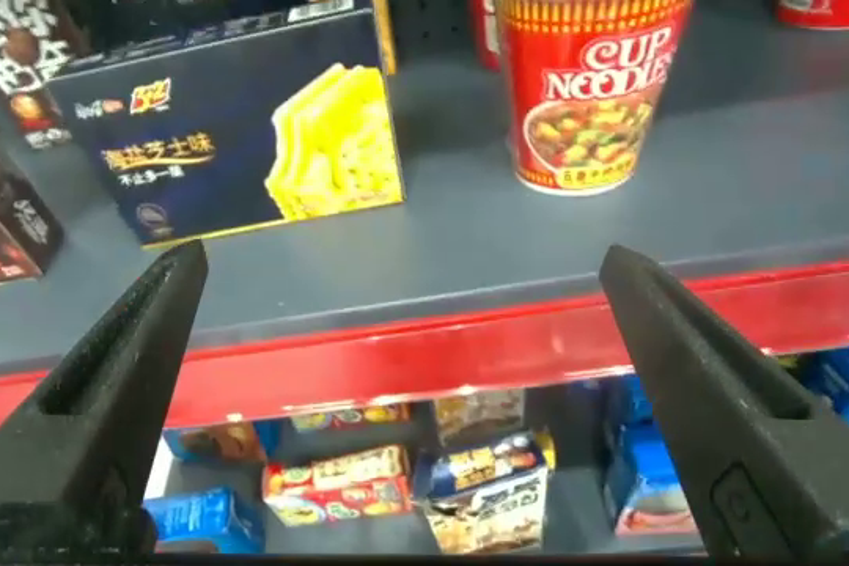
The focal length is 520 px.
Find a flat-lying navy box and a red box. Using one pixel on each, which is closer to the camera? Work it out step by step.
Flat-lying navy box: at (228, 118), depth ≈ 24.3 cm
Red box: at (351, 486), depth ≈ 52.0 cm
Compare the depths: 24.3 < 52.0
Answer: flat-lying navy box
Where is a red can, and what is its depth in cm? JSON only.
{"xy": [588, 47], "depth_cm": 20.7}
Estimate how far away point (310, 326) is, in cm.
23.7
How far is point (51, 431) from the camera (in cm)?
7.4
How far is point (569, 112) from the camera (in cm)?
23.3
